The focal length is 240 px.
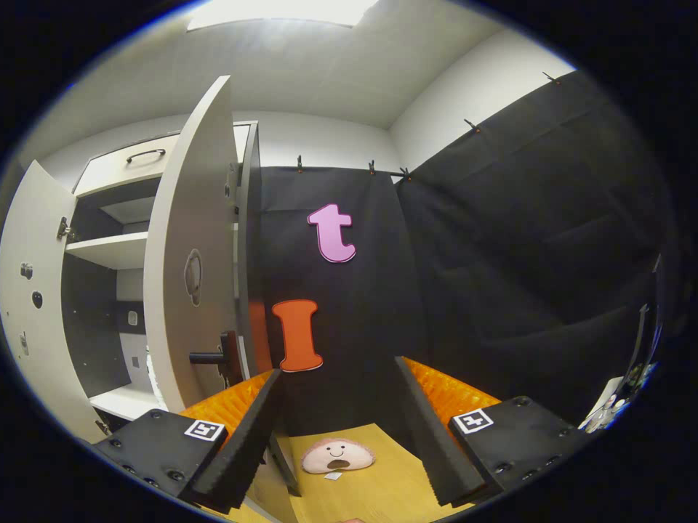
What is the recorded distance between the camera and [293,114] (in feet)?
5.743

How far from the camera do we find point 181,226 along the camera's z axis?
0.476 ft

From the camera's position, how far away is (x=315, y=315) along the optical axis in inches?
33.28

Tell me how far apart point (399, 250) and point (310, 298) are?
468mm

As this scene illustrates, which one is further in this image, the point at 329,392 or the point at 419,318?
the point at 419,318

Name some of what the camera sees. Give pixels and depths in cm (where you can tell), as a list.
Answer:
- dark handle [217, 357]: 13.6 cm
- table [374, 486]
- shelves [108, 250]

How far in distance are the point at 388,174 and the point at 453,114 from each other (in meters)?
0.963

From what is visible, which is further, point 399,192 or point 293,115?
point 293,115

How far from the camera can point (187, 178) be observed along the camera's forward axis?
14.8cm

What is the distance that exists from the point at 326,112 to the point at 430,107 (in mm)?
995

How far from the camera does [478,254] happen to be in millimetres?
819

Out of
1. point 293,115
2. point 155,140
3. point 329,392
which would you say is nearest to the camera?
point 155,140

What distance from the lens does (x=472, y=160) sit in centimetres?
79.7

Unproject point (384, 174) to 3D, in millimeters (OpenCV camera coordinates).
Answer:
(202, -546, 1203)

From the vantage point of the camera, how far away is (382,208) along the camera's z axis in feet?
3.590

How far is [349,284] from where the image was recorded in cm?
92.2

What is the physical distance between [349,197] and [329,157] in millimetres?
856

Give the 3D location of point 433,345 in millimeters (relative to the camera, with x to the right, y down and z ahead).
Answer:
(379, 413, 915)
